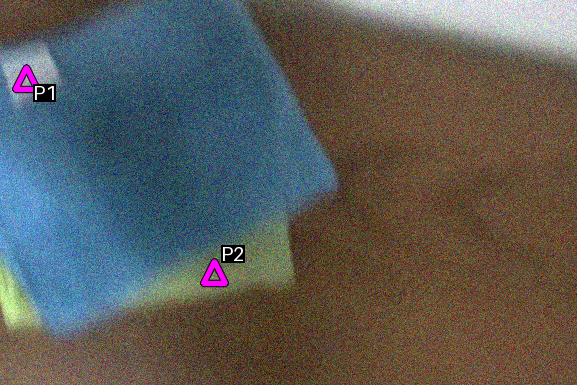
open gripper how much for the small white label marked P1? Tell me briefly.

About 2 centimetres, judging by the image.

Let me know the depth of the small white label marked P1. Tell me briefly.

The small white label marked P1 sits about 22 centimetres away.

